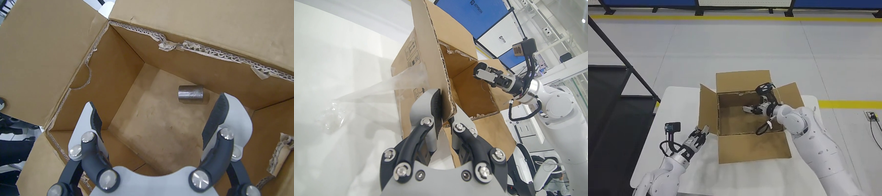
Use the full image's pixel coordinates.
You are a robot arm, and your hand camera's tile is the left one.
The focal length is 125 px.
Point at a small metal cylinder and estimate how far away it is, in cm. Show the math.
Pixel: (191, 93)
Opposite edges: (178, 94), (203, 94)
Size in the image = 203 - 178 = 25 px
Real size ≈ 5.2 cm
Depth = focal length * real size / size in the image = 125 * 5.2 / 25 = 26.0 cm
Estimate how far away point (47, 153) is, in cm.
18.9
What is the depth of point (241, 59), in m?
0.13
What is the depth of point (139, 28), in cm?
18.8
